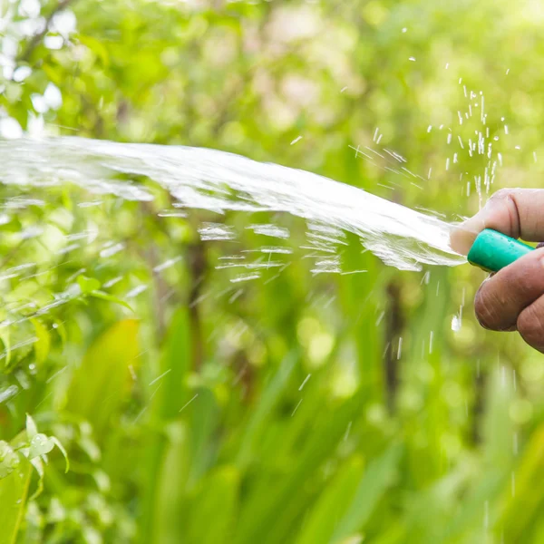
Between point column 436, row 451 and the green leaf near column 104, row 375, the nearer to the camera turns out to be the green leaf near column 104, row 375.
From where the picture was taken, point column 485, row 224 is about six hundred twenty-six millimetres away.
The z-distance from the camera to point column 281, row 290 is one thousand one hundred eighty-four millimetres.
The distance from the camera to point column 83, row 150 is six hundred ninety-five millimetres.
